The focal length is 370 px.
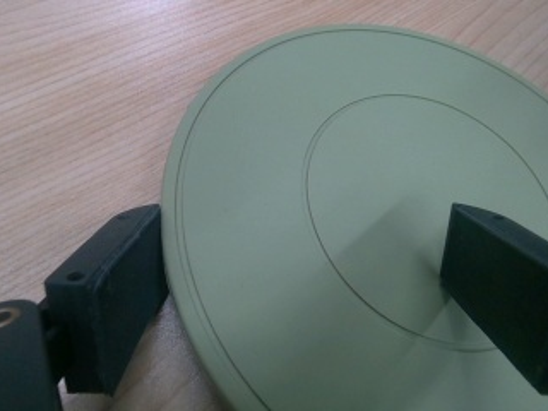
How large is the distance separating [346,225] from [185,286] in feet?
0.137

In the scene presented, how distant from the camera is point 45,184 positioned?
0.352ft

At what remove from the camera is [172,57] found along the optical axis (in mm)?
138

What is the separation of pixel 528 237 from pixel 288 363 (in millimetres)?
55

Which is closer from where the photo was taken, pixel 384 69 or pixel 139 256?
pixel 139 256

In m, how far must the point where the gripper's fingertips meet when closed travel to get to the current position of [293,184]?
0.022

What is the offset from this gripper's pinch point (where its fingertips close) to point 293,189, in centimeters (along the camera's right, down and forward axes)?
(-0.1, -1.2, -1.8)

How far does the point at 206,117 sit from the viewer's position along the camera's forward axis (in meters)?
0.100

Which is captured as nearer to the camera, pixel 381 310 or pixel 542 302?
pixel 542 302

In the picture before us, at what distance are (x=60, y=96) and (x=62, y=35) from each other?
0.095 feet

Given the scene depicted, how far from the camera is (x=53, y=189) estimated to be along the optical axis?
10.7 cm

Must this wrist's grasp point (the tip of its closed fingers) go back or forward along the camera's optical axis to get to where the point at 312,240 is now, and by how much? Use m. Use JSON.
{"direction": "back", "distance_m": 0.023}

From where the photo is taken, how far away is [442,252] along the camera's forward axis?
96 millimetres

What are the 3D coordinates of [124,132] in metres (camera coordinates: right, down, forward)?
(-0.049, -0.024, 0.120)

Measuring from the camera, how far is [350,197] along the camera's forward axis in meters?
0.098

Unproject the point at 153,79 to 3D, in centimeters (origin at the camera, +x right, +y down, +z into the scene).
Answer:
(-4.3, -4.5, 13.2)

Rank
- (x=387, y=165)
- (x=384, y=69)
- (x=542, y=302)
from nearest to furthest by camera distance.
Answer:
(x=542, y=302), (x=387, y=165), (x=384, y=69)

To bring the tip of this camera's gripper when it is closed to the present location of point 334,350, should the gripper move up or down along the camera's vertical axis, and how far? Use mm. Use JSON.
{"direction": "down", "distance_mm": 23}

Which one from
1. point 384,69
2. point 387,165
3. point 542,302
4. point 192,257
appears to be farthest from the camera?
point 384,69

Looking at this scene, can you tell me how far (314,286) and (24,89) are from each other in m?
0.113

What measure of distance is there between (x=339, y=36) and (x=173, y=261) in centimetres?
10.7

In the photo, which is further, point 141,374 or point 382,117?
point 382,117

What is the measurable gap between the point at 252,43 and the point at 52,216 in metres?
0.099

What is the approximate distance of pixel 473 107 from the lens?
13.8cm

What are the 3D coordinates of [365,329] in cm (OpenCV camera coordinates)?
(2.2, 3.0, 9.0)

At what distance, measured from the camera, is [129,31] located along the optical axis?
139 millimetres

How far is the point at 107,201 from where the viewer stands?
10.9 centimetres
